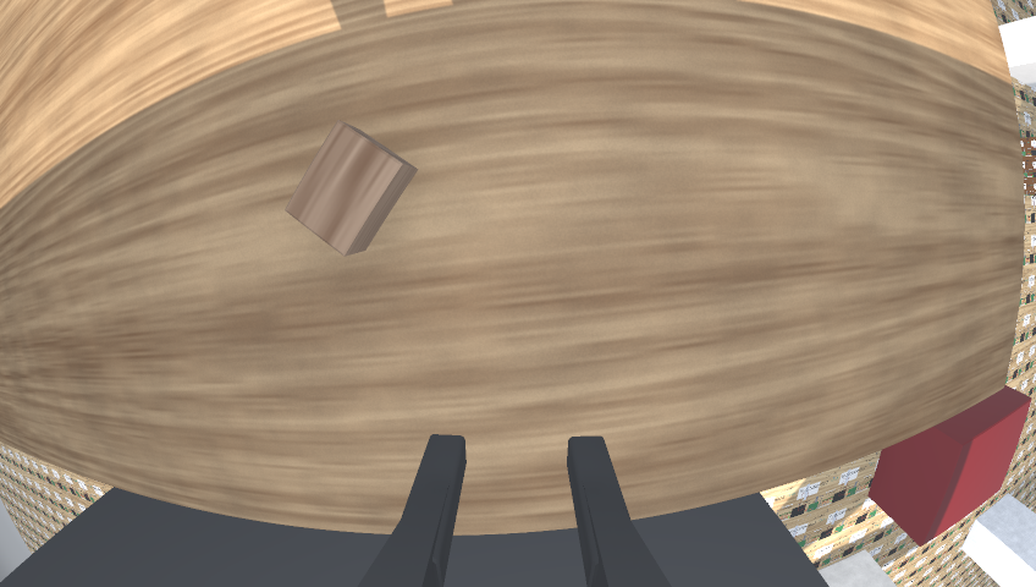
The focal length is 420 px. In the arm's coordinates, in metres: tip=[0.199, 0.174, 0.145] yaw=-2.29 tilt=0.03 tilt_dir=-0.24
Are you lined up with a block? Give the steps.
Block: at (350, 188)
Where the gripper would land: (519, 374)
Offset right in the image ≈ -0.054 m
Offset up in the image ≈ 0.067 m
Image right, in the arm's axes = (cos(yaw), sin(yaw)) = (cos(-2.29), sin(-2.29)) = (-0.659, -0.752)
Image up, in the arm's axes = (-sin(yaw), cos(yaw)) = (0.752, -0.659)
Move = offset right × image right + offset up × image up = -0.054 × (-0.659, -0.752) + 0.067 × (0.752, -0.659) = (0.086, -0.004) m
Target = tip + move = (0.199, 0.174) + (0.086, -0.004) = (0.285, 0.170) m
Distance to move = √(0.086² + (-0.004)²) = 0.086 m
Lined up (within 0.02 m)? 0.086 ≥ 0.02, so no
